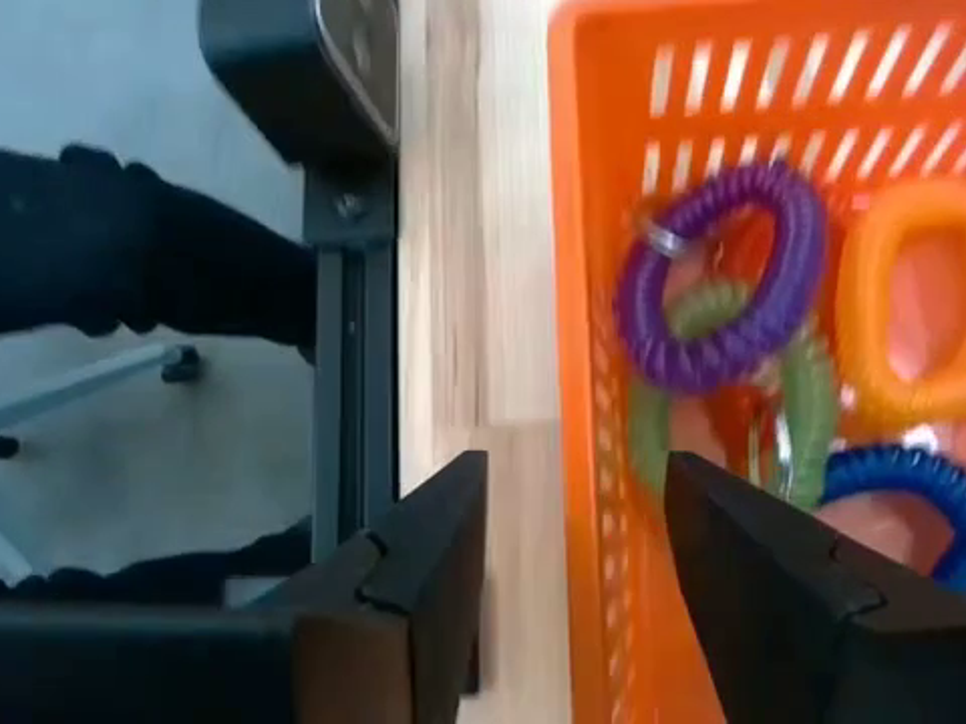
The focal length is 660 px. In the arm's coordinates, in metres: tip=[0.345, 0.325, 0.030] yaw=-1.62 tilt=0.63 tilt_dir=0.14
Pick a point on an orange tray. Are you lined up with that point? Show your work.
Orange tray: at (588, 302)
Spot straight below the gripper: (578, 475)
Gap right in the image: about 0.003 m
Gap up in the image: about 0.025 m
Image right, in the arm's axes = (cos(yaw), sin(yaw)) = (cos(-1.62), sin(-1.62)) = (-0.049, -0.999)
Image up, in the arm's axes = (-sin(yaw), cos(yaw)) = (0.999, -0.049)
Move = gap right * image right + gap up * image up = 0.003 * (-0.049, -0.999) + 0.025 * (0.999, -0.049) = (0.025, -0.004) m
Goal = tip + move = (0.345, 0.325) + (0.025, -0.004) = (0.370, 0.321) m
Length of the move = sqrt(0.025^2 + (-0.004)^2) = 0.025 m
Lined up (within 0.02 m)? 0.025 >= 0.02, so no
